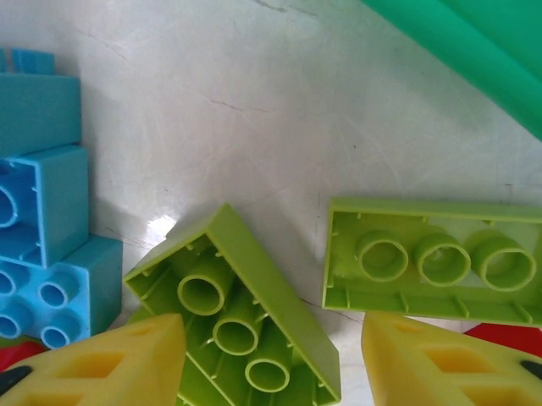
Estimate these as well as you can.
Input: Which horizontal and vertical shift centers the end effector on the upside-down lime brick near (236, 314)?
Output: left 1.0 cm, up 0.6 cm
Input: You're looking through the wrist camera. How would you move to aim straight at the green bin near (482, 51)?
1: left 3.5 cm, up 7.1 cm 2: right 3.5 cm, down 7.1 cm 3: right 3.5 cm, up 7.1 cm 4: left 3.5 cm, down 7.1 cm
Output: 3
